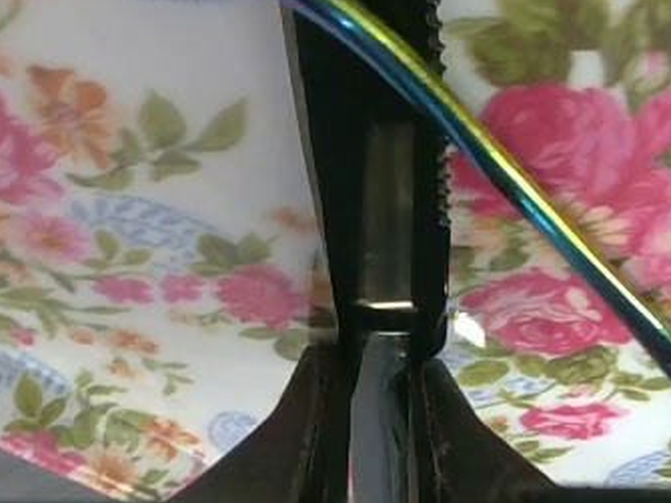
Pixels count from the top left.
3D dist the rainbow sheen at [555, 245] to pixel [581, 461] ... 83 mm.
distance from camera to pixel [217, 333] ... 151 mm.
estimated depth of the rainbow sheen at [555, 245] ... 118 mm.
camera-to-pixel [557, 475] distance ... 186 mm.
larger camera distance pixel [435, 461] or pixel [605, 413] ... Pixel [605, 413].
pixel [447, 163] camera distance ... 108 mm.
